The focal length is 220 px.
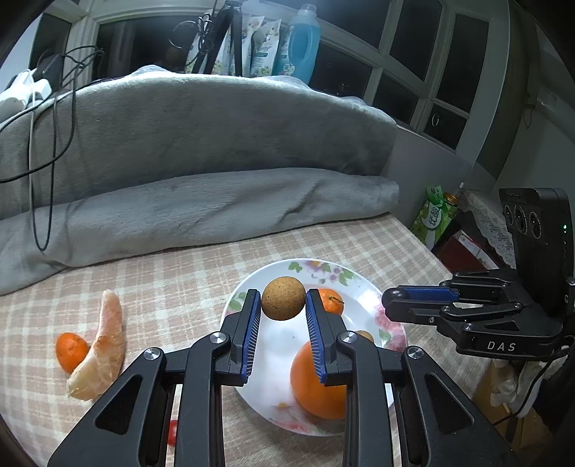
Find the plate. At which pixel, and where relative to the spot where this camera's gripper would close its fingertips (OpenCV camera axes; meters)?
(362, 287), offset (0.088, 0.020, 0.101)

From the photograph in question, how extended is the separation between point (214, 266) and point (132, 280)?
0.101 metres

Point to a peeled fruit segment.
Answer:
(102, 350)

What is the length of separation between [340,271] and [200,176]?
201 millimetres

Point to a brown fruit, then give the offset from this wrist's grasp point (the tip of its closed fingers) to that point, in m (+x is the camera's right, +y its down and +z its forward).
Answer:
(283, 298), offset (0.000, -0.003, -0.016)

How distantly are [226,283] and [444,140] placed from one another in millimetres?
2021

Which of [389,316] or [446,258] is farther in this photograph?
[446,258]

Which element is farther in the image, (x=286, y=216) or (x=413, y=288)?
(x=286, y=216)

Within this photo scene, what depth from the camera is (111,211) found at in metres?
0.191

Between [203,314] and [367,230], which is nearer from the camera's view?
[203,314]

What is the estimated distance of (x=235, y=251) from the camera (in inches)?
10.78

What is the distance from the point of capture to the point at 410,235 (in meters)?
0.400

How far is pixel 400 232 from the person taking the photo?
400mm

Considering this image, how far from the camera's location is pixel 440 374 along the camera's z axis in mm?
51

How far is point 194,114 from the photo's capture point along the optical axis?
20.9 centimetres

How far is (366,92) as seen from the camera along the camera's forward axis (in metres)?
1.134

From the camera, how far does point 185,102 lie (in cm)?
19.5

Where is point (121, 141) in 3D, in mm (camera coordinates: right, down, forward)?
(-182, -109, 181)

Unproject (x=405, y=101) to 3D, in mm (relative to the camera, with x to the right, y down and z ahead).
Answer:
(974, -1091, 1313)

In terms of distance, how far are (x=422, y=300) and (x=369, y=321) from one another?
0.283ft
